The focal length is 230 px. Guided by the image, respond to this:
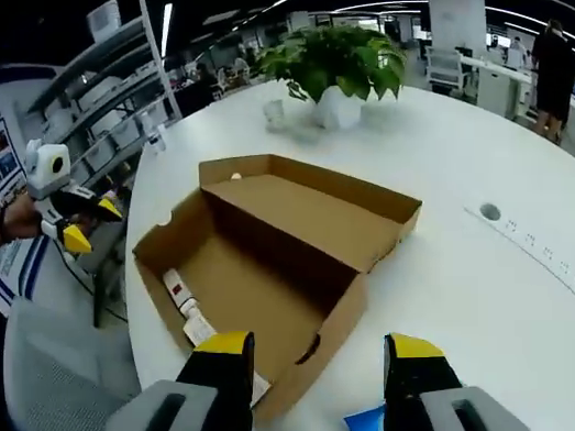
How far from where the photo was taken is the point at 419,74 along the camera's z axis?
298.9 cm

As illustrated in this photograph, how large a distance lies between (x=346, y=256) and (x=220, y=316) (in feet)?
0.619

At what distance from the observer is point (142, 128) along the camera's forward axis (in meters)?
1.910

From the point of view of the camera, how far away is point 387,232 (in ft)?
0.849

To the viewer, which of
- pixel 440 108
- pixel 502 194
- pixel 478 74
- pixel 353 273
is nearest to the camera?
pixel 353 273

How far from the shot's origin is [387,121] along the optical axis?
58.5 cm

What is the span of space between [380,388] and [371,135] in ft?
1.762

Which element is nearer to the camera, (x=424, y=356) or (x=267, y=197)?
(x=424, y=356)

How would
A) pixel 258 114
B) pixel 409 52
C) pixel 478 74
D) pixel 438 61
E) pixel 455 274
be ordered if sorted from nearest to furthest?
pixel 455 274, pixel 258 114, pixel 478 74, pixel 438 61, pixel 409 52

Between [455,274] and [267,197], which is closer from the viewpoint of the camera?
[455,274]

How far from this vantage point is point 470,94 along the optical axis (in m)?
2.023

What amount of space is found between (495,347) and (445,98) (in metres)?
0.918

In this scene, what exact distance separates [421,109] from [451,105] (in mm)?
163

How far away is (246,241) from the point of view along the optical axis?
354 mm

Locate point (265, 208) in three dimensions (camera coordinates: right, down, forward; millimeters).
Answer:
(-28, -9, 291)

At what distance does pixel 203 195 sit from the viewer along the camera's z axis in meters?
0.364

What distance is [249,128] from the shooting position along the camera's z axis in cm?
78.1

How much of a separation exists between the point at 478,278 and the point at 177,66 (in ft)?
21.477

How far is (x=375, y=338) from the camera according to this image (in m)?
0.213

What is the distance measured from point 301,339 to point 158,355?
215mm

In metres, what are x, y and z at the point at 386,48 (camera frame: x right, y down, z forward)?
(0.215, -0.401, 0.410)

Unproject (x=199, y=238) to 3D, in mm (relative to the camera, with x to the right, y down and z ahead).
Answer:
(-153, 37, 382)

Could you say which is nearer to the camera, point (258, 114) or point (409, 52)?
point (258, 114)
